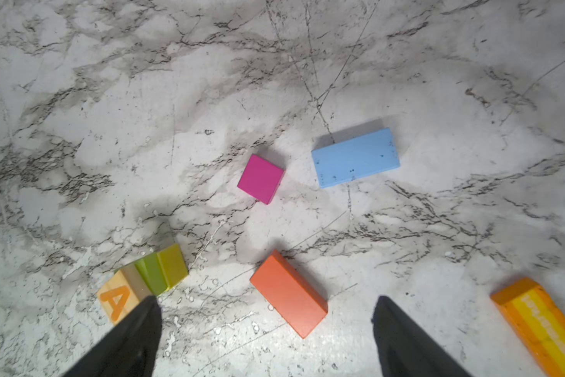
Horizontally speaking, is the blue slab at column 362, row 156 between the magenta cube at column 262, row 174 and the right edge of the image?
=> yes
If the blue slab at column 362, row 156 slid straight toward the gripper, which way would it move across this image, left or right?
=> left
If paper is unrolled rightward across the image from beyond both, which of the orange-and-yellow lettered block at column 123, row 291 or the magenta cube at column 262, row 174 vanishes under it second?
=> the magenta cube
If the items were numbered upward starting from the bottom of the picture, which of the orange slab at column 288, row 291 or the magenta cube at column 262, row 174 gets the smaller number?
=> the orange slab
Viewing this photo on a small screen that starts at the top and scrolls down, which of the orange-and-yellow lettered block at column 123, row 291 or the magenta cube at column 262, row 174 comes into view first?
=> the magenta cube
